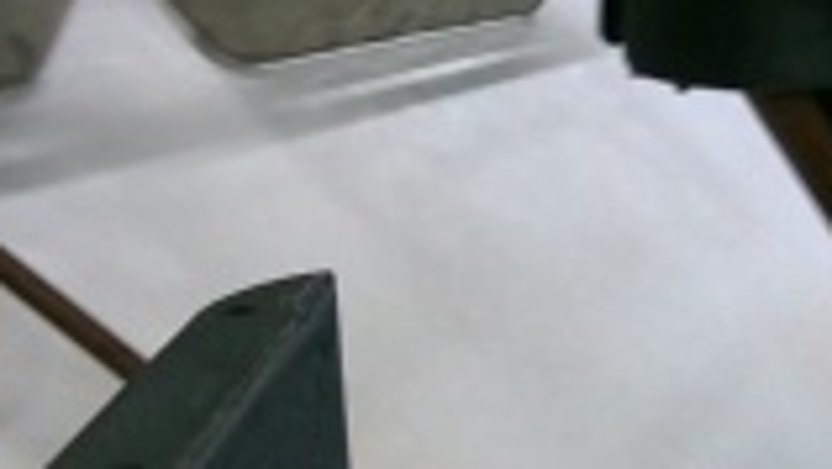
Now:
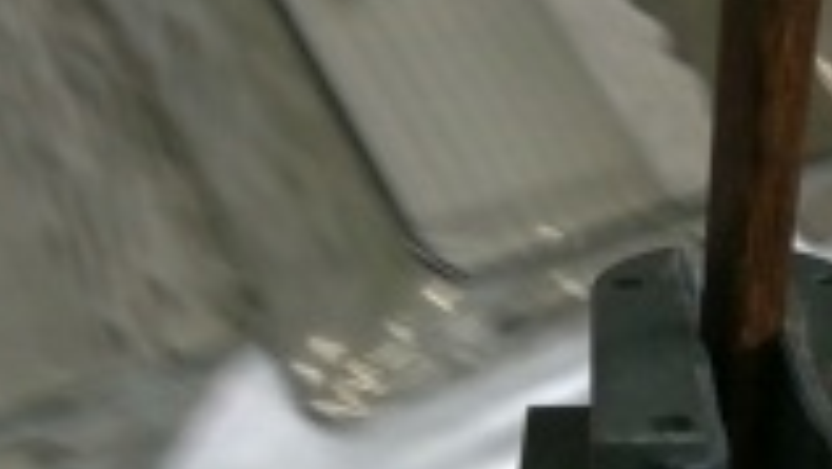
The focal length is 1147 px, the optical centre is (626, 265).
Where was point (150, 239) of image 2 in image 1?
out of view
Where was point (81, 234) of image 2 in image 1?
out of view
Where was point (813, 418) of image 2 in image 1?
on the gripper
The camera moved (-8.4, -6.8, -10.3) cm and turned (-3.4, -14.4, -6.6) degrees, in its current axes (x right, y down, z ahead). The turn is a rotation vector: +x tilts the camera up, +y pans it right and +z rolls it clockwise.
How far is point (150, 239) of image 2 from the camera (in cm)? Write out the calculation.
In image 1: out of view, so can't triangulate
Depth by eye ≈ 26.9 cm
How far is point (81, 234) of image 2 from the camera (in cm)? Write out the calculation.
In image 1: out of view, so can't triangulate
Depth by eye ≈ 26.2 cm
